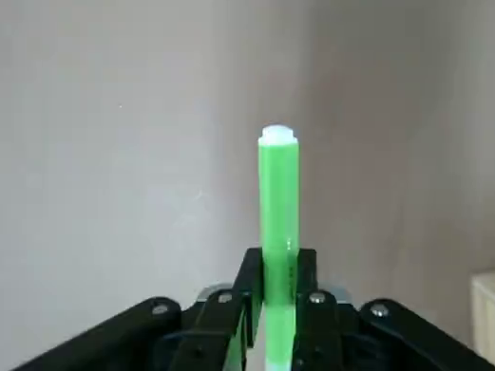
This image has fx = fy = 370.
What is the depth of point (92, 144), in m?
0.325
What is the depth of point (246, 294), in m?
0.116
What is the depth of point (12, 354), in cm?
33.8
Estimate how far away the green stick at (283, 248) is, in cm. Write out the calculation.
Actual size ≈ 1.5 cm
Endpoints: (261, 248), (298, 248)
Size in pixels = 298 − 261 = 37 px
Distance from the camera = focal length × actual size / size in pixels = 370 × 1.5 / 37 = 15.0 cm
